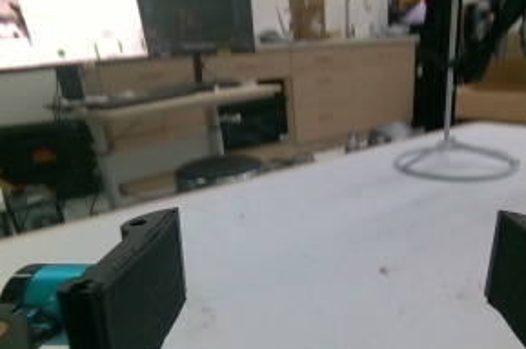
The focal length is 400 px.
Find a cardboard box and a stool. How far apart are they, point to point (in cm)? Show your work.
Cardboard box: pixel (523, 93), depth ≈ 185.1 cm
Stool: pixel (212, 171), depth ≈ 131.0 cm
Offset across the image ≈ 141.4 cm
Depth offset = 185.1 - 131.0 = 54.1 cm
Distance = √(offset across the image² + depth offset²) = √(141.4² + 54.1²) = 151.4 cm
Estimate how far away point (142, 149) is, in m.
1.794
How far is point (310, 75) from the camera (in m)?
2.971
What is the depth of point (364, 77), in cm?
327.6
